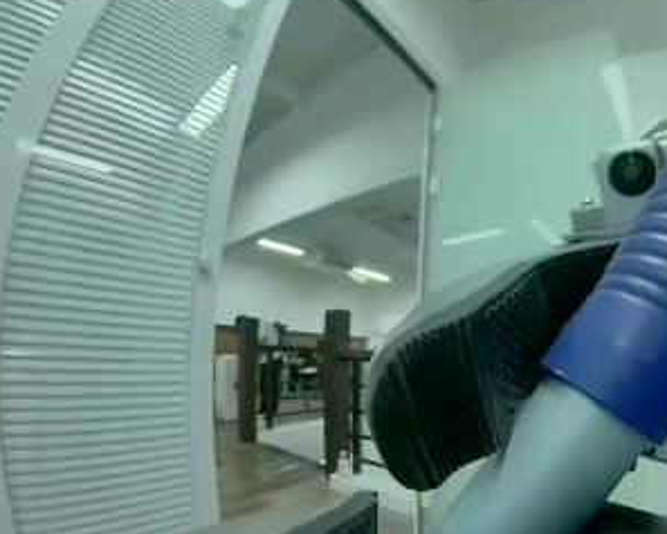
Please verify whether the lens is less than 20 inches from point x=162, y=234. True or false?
false

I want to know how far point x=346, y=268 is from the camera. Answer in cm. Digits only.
526.7

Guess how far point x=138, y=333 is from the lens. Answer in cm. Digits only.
73.6

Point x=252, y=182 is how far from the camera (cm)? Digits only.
409.3

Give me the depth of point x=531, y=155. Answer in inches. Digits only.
49.9

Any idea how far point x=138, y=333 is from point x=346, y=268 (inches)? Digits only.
180.2

